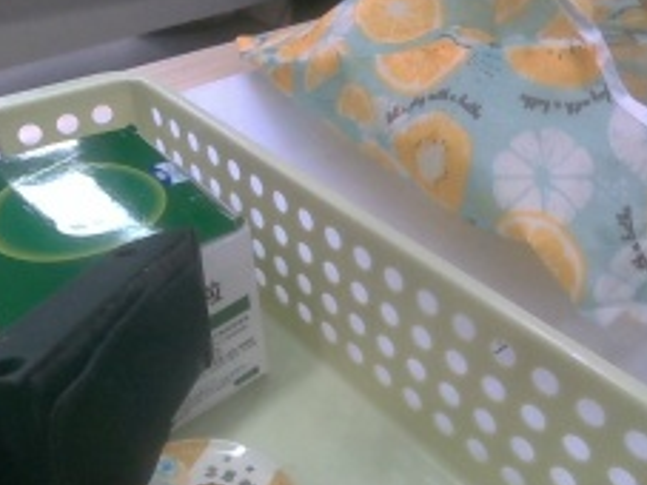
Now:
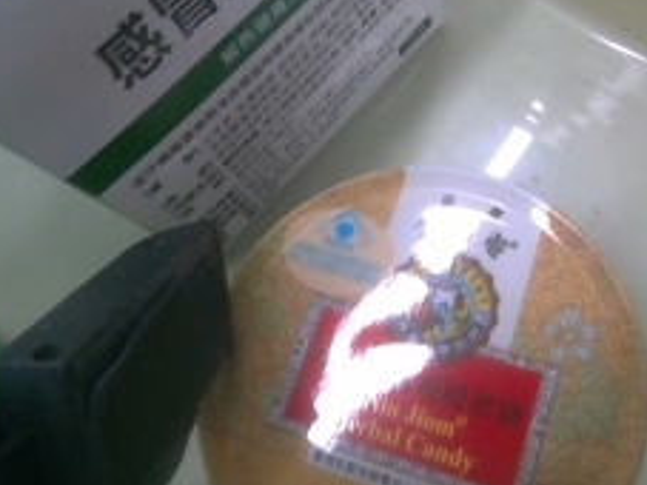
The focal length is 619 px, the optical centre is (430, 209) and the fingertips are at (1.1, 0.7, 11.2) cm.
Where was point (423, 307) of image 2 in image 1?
out of view
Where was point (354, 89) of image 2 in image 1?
[201, 400]
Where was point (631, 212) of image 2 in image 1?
out of view
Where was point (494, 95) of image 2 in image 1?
[285, 416]
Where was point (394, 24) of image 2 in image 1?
[233, 367]
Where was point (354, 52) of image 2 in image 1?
[205, 378]
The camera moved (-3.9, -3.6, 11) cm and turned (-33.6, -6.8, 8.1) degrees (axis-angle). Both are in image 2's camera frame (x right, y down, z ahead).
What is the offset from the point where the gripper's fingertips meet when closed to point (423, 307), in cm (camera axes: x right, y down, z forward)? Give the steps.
Same point in image 1: out of view, so can't triangulate
Estimated depth ≈ 9.7 cm
Right of the camera = (x − centre x) × depth / focal length = (423 − 430) × 9.7 / 619 = -0.1 cm
Down from the camera = (y − centre y) × depth / focal length = (307 − 209) × 9.7 / 619 = 1.5 cm
From the fingertips = (right, down, depth) − fingertips = (-0.1, 1.5, 9.7) − (1.1, 0.7, 11.2) = (-1.2, 0.8, -1.5) cm
Would closing now pinch that exact spot? yes
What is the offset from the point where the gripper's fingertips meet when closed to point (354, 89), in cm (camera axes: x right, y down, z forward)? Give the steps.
Same point in image 1: (201, 400)
Lens distortion: small
With the camera's turn undone = (201, 400) rotated by (33.6, 6.8, -8.1) degrees = (288, 51)
Disparity in x = 288 − 354 = -66 px
Pixels from centre = 288 − 430 = -142 px
Depth = (focal length × move right − pixels from centre × move ahead) / disparity = (619 × (-3.9) − (-142) × 11) / (-66) = (-2414.1 − (-1562)) / (-66) = -852.1 / (-66) = 12.9 cm
Right of the camera = (x − centre x) × depth / focal length = (354 − 430) × 12.9 / 619 = -1.6 cm
Down from the camera = (y − centre y) × depth / focal length = (89 − 209) × 12.9 / 619 = -2.5 cm
From the fingertips = (right, down, depth) − fingertips = (-1.6, -2.5, 12.9) − (1.1, 0.7, 11.2) = (-2.7, -3.2, 1.7) cm
Would closing now pinch that exact spot? no
